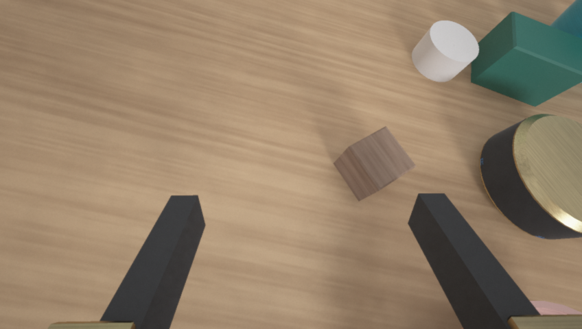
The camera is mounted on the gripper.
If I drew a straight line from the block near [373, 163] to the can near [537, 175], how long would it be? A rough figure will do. about 10 cm
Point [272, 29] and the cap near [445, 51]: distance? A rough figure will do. about 14 cm
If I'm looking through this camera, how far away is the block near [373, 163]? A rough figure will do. about 15 cm
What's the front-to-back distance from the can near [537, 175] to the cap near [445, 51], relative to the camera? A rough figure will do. about 4 cm
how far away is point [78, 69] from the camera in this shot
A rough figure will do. about 17 cm
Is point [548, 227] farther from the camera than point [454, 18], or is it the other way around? point [454, 18]
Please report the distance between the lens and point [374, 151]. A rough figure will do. about 15 cm
